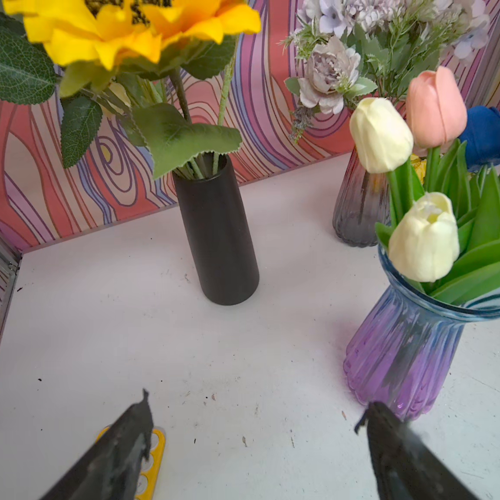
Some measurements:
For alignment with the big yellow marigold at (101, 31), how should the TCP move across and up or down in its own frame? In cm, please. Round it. 5 cm left; 11 cm up
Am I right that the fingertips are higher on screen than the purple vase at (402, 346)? no
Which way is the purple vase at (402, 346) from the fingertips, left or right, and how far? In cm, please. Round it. 13 cm right
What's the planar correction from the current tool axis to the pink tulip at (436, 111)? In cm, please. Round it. 11 cm right; 8 cm up
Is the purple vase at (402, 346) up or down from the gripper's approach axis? down
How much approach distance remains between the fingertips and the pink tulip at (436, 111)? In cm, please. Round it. 14 cm
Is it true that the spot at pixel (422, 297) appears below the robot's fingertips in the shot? no
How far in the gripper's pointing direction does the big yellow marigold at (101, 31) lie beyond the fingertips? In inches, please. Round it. 2 in
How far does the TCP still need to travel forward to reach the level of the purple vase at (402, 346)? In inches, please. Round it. 5 in
